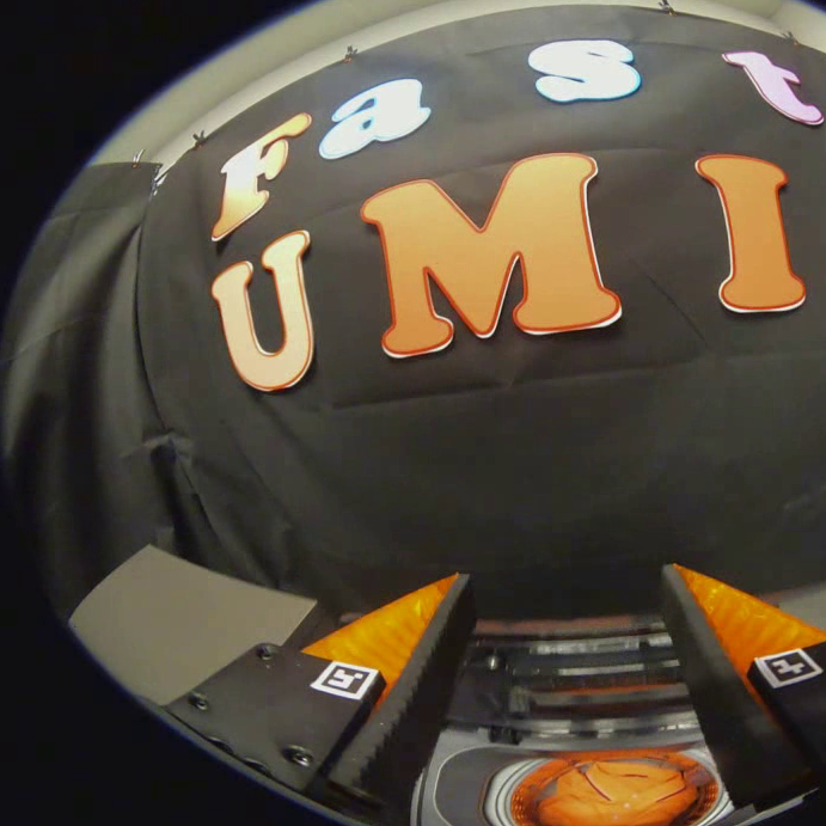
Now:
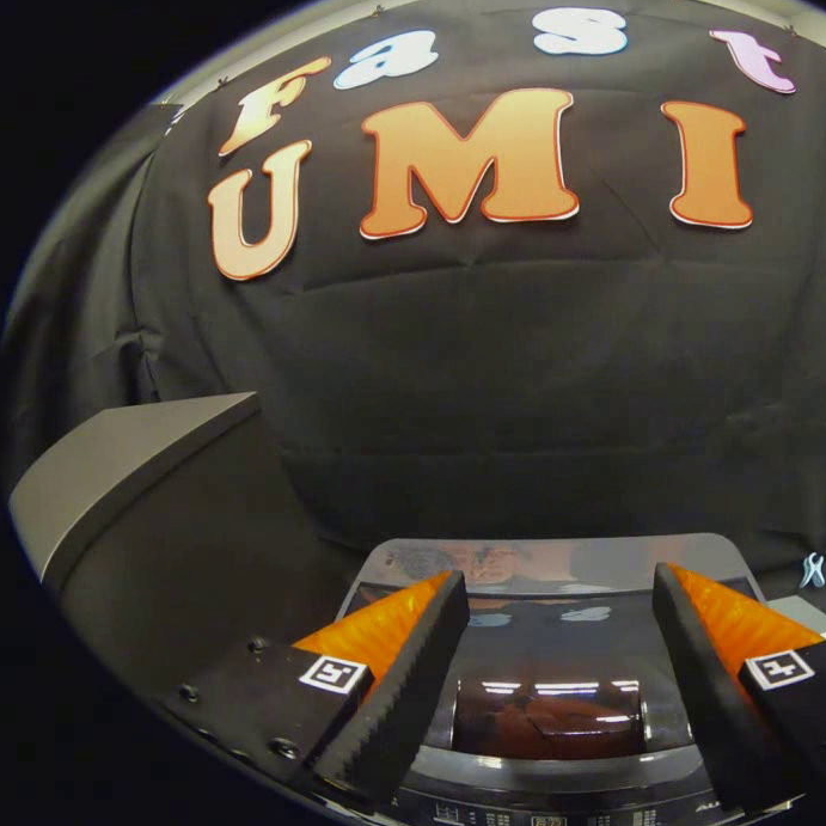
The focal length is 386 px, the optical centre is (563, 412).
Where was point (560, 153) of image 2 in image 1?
[592, 241]
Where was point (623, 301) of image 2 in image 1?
[677, 409]
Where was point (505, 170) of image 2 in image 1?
[533, 268]
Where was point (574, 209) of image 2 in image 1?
[616, 313]
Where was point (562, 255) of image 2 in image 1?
[608, 365]
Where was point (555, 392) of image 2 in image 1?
[613, 504]
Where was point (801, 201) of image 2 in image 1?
out of view
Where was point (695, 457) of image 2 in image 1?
[754, 545]
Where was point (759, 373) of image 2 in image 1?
[816, 459]
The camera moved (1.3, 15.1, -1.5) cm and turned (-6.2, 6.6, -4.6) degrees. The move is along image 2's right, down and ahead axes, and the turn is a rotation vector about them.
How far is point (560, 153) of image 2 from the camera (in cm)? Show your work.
Match in image 1: (592, 241)
Lens distortion: too large to triangulate
Depth ~ 49.0 cm
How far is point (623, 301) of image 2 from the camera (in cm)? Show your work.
Match in image 1: (677, 409)
Lens distortion: too large to triangulate
Depth ~ 60.4 cm
